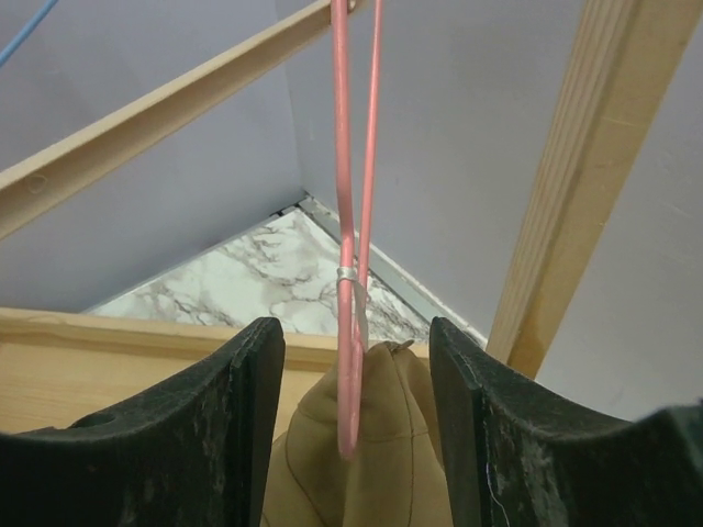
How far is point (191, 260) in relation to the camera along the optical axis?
0.67 meters

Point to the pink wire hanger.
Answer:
(345, 220)

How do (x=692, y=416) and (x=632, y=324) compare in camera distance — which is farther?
(x=632, y=324)

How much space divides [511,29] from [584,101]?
222 millimetres

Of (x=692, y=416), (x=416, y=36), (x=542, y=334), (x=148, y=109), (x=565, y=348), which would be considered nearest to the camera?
(x=692, y=416)

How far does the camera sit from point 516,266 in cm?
20.8

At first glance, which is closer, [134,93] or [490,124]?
[490,124]

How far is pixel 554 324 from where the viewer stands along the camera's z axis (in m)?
0.20

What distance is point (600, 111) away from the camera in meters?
0.14

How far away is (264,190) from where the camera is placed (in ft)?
2.32

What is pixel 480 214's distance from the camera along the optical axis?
17.55 inches

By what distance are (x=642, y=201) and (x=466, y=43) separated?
175mm

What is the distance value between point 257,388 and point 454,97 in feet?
1.16

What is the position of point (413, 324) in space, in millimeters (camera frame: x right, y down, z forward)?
(73, 71, 557)

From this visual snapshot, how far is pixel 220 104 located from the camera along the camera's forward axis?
59.1cm

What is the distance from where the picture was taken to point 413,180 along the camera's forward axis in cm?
51.1

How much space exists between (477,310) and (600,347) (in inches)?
5.79

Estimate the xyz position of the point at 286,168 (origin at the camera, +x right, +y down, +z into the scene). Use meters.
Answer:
(-0.096, -0.140, 0.711)
